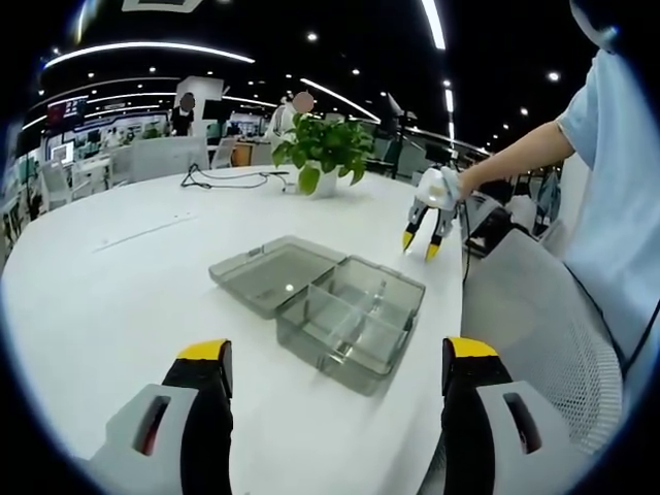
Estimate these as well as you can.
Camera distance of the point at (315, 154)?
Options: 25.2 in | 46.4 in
25.2 in

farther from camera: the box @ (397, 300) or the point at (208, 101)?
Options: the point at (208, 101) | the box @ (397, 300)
the point at (208, 101)

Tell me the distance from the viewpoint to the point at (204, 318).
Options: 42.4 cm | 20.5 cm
20.5 cm

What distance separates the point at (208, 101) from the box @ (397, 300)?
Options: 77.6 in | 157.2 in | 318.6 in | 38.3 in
157.2 in

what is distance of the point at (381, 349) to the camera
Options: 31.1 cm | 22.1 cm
22.1 cm

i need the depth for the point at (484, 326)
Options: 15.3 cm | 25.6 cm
25.6 cm

